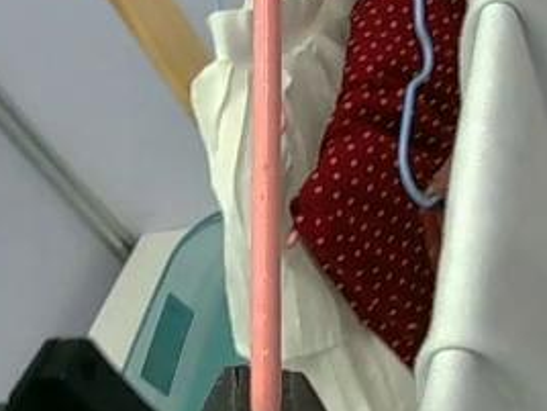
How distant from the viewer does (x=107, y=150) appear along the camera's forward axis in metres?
1.141

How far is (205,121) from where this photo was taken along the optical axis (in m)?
0.509

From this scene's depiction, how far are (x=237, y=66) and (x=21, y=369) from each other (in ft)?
2.441

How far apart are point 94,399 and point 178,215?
937 mm

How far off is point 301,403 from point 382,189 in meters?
0.407

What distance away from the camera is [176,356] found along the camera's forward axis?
0.945 m

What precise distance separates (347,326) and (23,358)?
71.2 centimetres

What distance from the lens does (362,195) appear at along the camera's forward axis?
0.509m

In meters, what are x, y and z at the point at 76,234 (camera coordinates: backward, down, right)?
(-1.215, 0.044, -0.298)

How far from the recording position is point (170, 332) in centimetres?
95.2

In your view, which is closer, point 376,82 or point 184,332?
point 376,82

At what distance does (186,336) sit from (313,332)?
495mm

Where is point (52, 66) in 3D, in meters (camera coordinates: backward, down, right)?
(-1.045, -0.177, -0.284)

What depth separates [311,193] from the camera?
1.613 ft

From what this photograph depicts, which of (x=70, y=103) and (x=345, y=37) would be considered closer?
(x=345, y=37)

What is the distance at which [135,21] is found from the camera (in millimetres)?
596

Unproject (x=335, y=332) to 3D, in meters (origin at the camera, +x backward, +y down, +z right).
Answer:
(-0.519, 0.083, 0.041)

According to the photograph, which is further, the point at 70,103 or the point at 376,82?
the point at 70,103

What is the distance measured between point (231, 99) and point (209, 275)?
561mm

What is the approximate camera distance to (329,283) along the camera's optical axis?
518 mm

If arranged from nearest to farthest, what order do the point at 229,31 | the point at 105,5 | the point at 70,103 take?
1. the point at 229,31
2. the point at 105,5
3. the point at 70,103

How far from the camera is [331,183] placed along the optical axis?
50.1 cm

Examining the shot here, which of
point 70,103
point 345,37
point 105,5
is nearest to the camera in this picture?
point 345,37
